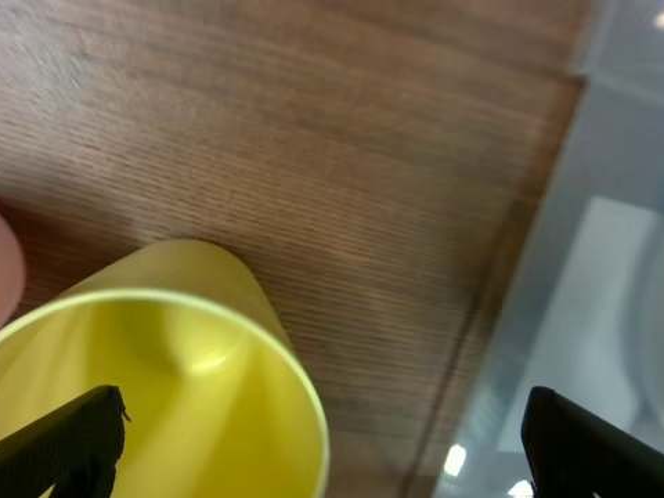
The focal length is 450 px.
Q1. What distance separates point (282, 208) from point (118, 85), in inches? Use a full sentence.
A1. Between point (282, 208) and point (118, 85), the distance is 2.6 inches.

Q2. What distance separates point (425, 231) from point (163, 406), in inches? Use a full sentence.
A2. Between point (425, 231) and point (163, 406), the distance is 4.5 inches.

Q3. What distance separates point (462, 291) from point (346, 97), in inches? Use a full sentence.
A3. Between point (462, 291) and point (346, 97), the distance is 3.6 inches.

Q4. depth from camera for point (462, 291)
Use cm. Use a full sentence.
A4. From the viewpoint of this photo, point (462, 291) is 18.8 centimetres away.

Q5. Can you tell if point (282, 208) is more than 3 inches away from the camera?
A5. Yep

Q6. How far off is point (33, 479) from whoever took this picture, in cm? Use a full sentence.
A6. Seen from the camera, point (33, 479) lies at a depth of 6.7 centimetres.

